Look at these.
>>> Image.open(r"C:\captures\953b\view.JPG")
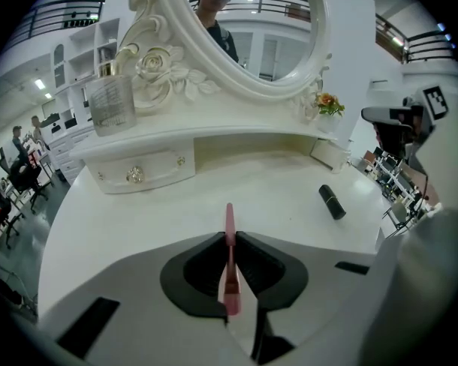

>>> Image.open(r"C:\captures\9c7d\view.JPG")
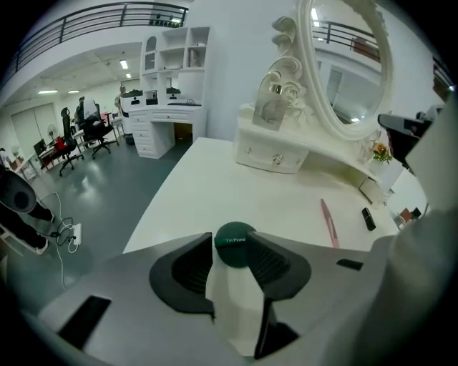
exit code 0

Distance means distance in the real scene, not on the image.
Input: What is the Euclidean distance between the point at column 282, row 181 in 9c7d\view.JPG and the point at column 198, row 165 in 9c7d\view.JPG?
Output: About 193 millimetres
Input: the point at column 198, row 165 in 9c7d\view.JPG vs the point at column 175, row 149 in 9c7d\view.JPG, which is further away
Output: The point at column 175, row 149 in 9c7d\view.JPG
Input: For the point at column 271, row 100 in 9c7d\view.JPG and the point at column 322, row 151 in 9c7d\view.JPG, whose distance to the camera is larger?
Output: The point at column 322, row 151 in 9c7d\view.JPG
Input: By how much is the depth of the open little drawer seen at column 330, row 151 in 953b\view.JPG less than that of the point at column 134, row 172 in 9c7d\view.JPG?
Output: 937 millimetres
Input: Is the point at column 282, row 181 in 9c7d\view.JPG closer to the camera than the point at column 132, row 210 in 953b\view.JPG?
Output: Nope
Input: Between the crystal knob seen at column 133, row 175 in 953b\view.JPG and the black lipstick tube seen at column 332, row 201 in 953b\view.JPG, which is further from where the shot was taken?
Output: The black lipstick tube
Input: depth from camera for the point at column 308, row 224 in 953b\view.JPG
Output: About 149 millimetres
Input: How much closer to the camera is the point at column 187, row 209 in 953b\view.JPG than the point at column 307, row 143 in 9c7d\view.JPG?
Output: 44 millimetres
